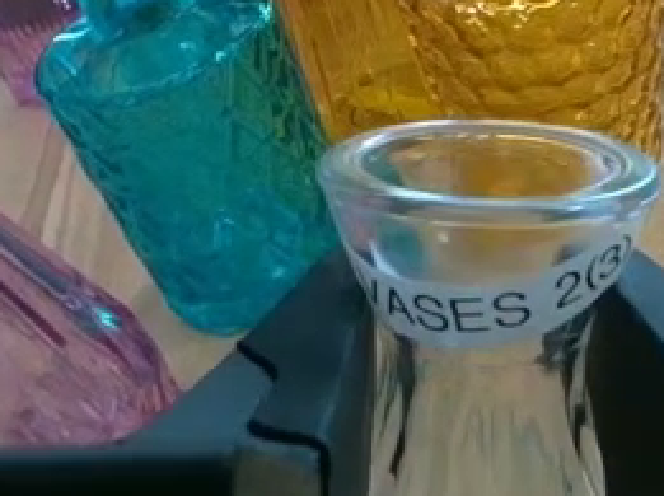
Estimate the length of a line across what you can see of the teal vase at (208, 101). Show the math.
Actual size: about 5.8 cm
Opposite edges: (86, 173), (291, 54)
Size in the image = sqrt((291 - 86)^2 + (173 - 54)^2) = 237 px
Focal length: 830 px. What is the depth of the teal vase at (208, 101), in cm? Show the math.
Depth = focal length * actual size / size in the image = 830 * 5.8 / 237 = 20.3 cm
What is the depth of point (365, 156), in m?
0.10
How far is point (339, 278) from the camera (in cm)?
9.1
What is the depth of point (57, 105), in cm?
19.0
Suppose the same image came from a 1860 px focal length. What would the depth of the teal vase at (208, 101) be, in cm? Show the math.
Depth = focal length * actual size / size in the image = 1860 * 5.8 / 237 = 45.5 cm
